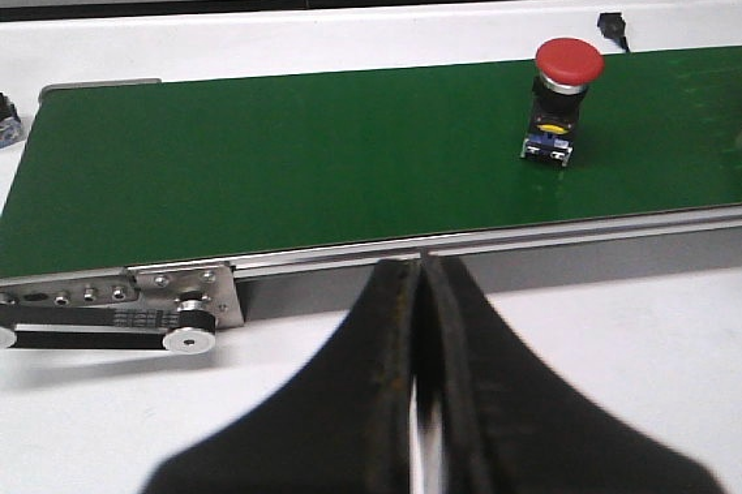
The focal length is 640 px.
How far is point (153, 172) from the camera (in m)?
0.388
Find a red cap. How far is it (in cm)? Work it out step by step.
Location: (569, 61)
Endpoints: (536, 61), (603, 61)
Apparent size = 603 - 536 = 67 px
True size ~ 3.6 cm
Distance from the camera = focal length * true size / apparent size = 640 * 3.6 / 67 = 34.4 cm
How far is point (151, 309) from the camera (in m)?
0.353
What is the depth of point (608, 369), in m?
0.386
